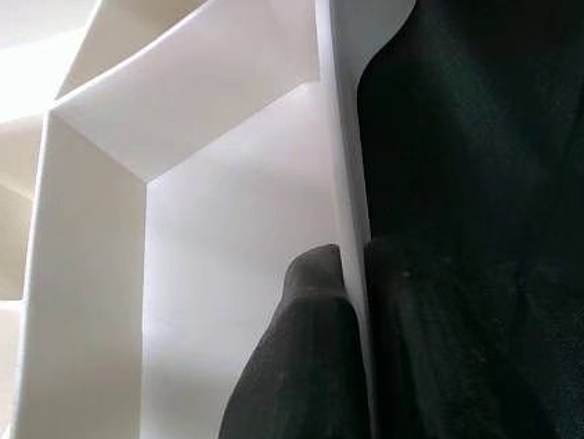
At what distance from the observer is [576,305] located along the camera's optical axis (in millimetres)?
112

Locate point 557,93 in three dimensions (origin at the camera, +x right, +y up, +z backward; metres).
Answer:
(0.065, 0.031, -0.135)

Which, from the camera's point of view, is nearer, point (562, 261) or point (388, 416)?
point (388, 416)

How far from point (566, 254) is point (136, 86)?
0.339 feet

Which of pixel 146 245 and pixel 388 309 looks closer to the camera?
pixel 388 309

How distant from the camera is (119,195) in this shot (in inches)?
5.74

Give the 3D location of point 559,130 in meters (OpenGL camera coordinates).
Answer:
(0.063, 0.021, -0.131)

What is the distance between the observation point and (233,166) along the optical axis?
0.476 ft

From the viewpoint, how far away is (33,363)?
0.106 m

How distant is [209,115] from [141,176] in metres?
0.026

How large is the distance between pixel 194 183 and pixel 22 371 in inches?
2.48

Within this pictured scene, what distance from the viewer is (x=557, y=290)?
0.376 feet

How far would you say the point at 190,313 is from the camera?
13.4 cm

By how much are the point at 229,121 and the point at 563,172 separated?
8.2 centimetres

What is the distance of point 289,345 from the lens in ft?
0.213

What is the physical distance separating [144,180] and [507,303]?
0.098 m

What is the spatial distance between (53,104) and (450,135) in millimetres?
95

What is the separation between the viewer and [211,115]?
144 mm

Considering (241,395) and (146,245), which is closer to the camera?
(241,395)

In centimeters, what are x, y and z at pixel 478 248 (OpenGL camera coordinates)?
(4.2, -0.7, -12.5)

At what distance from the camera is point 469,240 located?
127 millimetres
